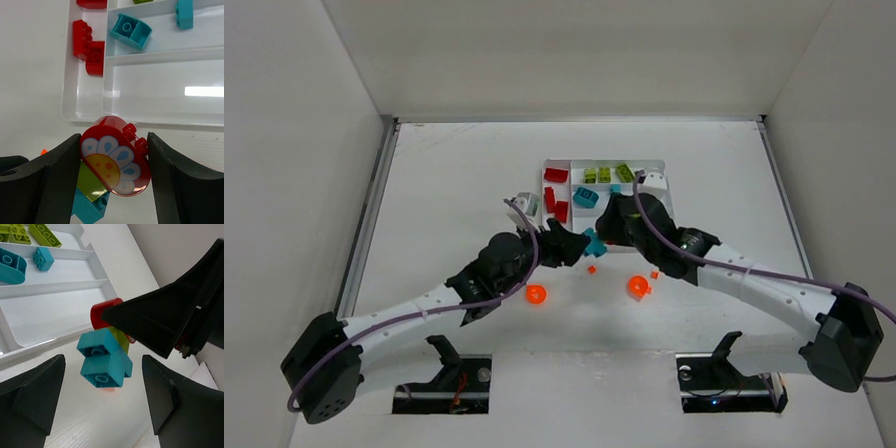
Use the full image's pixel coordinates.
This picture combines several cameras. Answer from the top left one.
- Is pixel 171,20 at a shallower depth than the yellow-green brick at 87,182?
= No
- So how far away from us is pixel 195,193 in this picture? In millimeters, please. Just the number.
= 52
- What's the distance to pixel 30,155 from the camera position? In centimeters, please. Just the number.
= 39.3
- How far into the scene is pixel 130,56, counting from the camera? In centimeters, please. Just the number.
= 28.6
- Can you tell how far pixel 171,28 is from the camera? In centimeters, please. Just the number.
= 28.9
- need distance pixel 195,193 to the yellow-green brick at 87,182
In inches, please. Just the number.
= 4.2
